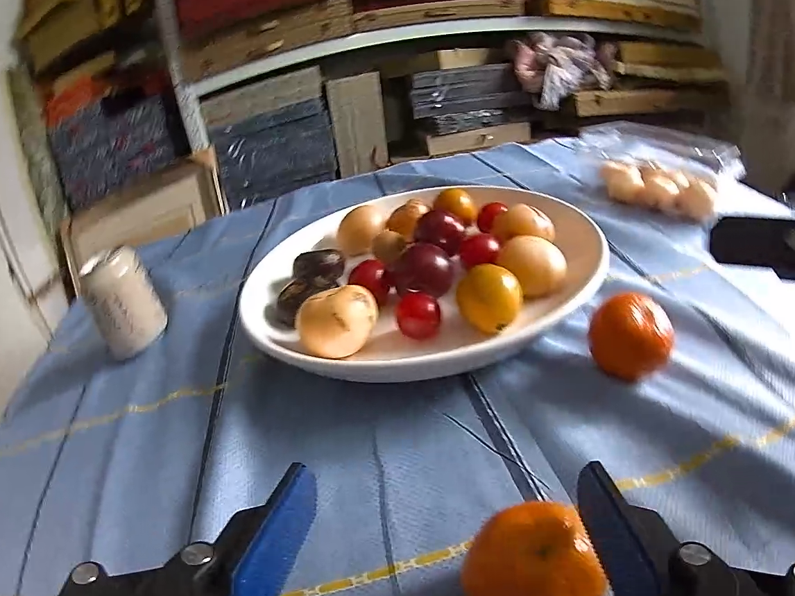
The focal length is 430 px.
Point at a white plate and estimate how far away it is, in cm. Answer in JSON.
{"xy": [394, 368], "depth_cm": 19.1}
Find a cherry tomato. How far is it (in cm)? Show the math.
Position in the image: (417, 311)
Edges: (418, 292), (418, 339)
Apparent span = 339 - 292 = 47 px
Actual span ≈ 2.7 cm
Distance = focal length * actual span / apparent span = 430 * 2.7 / 47 = 24.7 cm
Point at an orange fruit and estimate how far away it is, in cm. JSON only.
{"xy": [533, 574], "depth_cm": 10.6}
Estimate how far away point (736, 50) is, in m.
1.007
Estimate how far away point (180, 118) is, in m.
1.024
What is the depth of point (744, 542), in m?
0.130
